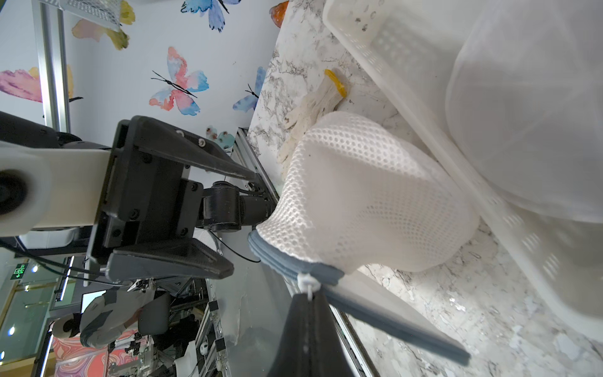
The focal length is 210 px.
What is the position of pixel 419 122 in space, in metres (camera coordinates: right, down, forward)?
(0.091, -0.047, 0.165)

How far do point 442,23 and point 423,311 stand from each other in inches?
11.35

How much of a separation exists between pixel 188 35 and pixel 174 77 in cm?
9.9

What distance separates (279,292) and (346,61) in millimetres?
421

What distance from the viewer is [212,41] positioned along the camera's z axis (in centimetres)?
52.2

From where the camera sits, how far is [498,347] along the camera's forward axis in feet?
0.596

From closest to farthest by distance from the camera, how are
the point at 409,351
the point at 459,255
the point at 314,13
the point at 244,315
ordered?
the point at 459,255 < the point at 409,351 < the point at 314,13 < the point at 244,315

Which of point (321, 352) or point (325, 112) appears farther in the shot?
point (325, 112)

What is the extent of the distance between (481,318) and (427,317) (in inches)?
1.91

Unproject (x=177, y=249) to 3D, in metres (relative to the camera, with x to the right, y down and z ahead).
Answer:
(-0.096, 0.044, 0.161)

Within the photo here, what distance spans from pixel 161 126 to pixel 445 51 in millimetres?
273

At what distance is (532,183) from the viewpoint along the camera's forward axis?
0.510 feet

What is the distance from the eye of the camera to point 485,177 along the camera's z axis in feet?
0.578

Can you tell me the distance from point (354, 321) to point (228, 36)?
636 mm

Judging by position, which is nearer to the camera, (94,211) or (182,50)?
(94,211)

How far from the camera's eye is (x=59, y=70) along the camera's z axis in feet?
1.301

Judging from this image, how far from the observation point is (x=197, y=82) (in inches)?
21.96

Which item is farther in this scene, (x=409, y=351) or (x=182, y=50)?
(x=182, y=50)

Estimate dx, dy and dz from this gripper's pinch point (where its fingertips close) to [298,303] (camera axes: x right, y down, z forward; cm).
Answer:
(-0.3, -0.7, -1.1)

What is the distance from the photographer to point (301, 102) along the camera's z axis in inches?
15.99

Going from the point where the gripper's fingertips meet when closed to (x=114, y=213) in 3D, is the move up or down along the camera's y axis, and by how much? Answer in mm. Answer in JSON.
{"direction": "up", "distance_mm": 35}

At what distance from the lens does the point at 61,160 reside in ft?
0.439

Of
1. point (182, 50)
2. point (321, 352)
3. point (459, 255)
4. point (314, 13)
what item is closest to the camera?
point (321, 352)

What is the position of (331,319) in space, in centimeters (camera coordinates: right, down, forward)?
(1.0, 4.5, 7.7)

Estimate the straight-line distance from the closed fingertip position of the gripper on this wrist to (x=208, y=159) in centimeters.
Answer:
10.7

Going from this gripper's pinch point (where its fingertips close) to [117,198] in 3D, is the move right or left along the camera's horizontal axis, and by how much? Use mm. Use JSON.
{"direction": "left", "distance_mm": 122}

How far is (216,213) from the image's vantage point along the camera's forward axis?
0.388 m
